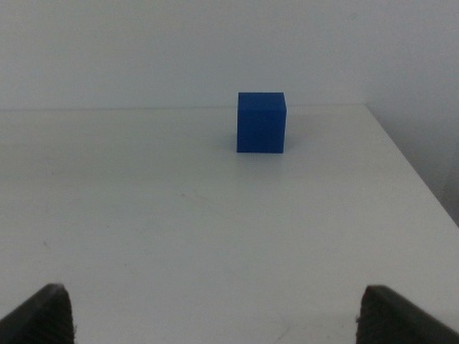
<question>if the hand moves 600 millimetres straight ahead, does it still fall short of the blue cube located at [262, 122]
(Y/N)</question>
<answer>N</answer>
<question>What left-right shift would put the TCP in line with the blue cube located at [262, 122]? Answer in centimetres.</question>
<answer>right by 6.8 centimetres</answer>
